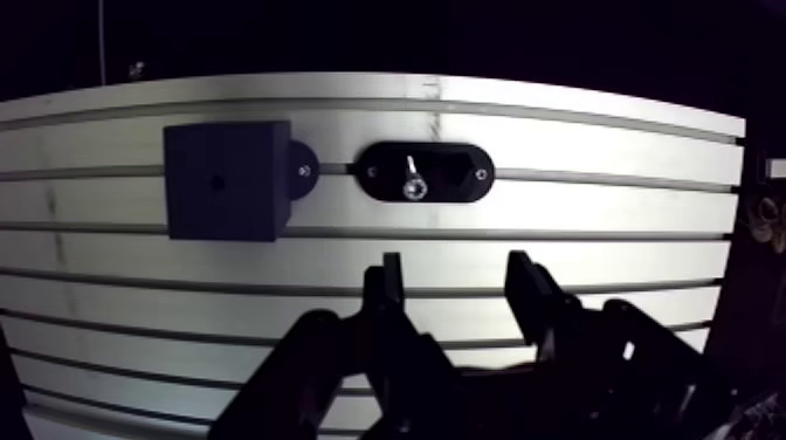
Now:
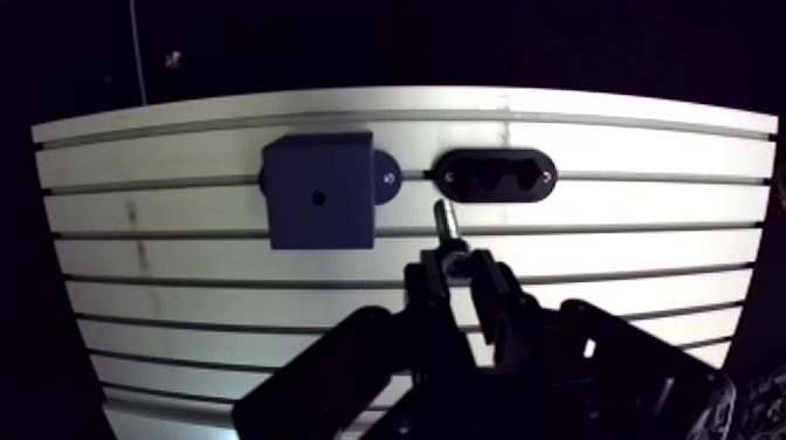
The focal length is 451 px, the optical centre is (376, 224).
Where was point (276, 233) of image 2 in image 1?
[174, 221]
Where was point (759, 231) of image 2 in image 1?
[728, 244]
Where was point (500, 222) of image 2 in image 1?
[429, 225]
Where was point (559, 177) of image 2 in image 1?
[497, 176]
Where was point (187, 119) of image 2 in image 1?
[107, 106]
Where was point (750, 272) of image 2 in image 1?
[717, 289]
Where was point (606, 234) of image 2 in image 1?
[552, 242]
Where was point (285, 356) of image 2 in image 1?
[200, 365]
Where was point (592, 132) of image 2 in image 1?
[535, 127]
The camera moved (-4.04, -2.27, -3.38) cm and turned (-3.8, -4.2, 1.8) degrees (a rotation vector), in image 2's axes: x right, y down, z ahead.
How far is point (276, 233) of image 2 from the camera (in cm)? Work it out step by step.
In image 1: (174, 221)
Lens distortion: too large to triangulate
Depth by eye ~ 31.5 cm
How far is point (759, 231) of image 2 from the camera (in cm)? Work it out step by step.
In image 1: (728, 244)
Lens distortion: too large to triangulate
Depth by eye ~ 37.0 cm
